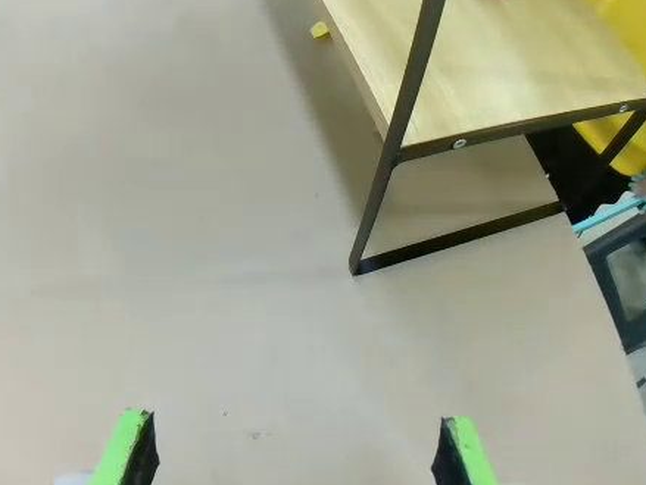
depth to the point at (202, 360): 36.4 cm.
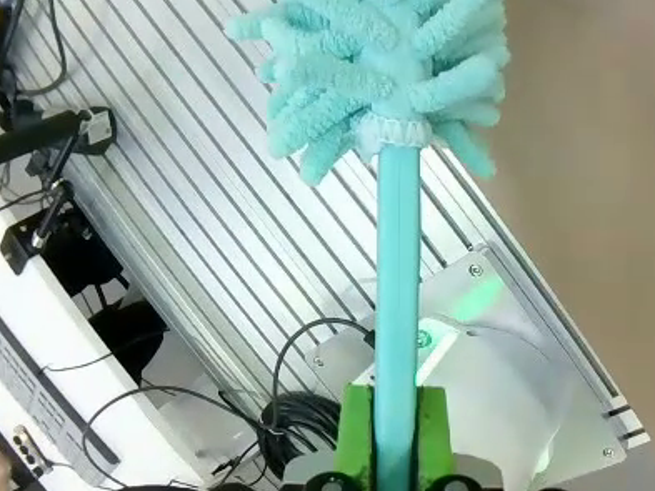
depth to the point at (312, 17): 12.5 cm.
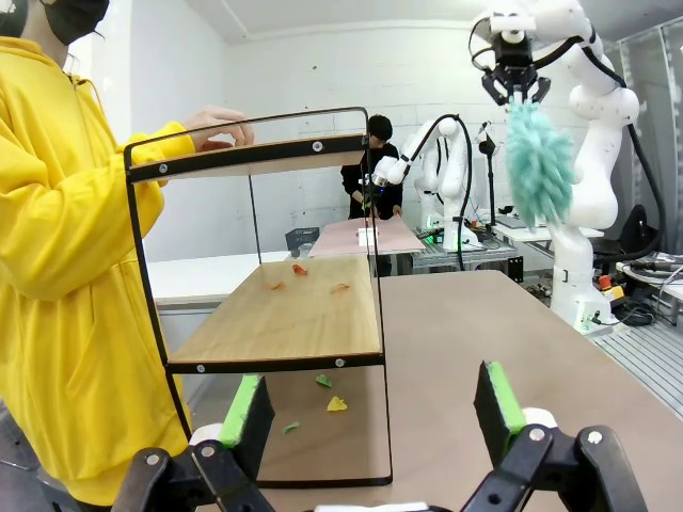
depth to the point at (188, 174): 29.8 cm.
